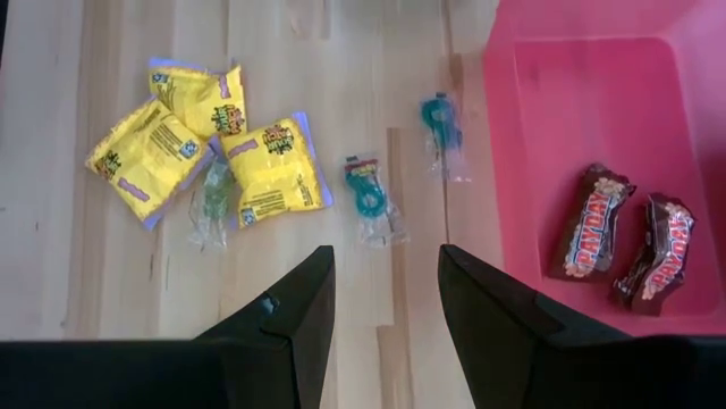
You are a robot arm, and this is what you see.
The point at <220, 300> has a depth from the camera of 28cm.
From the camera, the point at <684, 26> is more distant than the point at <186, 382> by 26cm.
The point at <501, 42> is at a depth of 26cm.
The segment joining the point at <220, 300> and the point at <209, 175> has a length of 9cm.
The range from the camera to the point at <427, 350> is 28cm.
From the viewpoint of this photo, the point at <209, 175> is 28cm away.
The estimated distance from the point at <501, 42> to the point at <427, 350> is 23cm.
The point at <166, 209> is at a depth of 28cm.
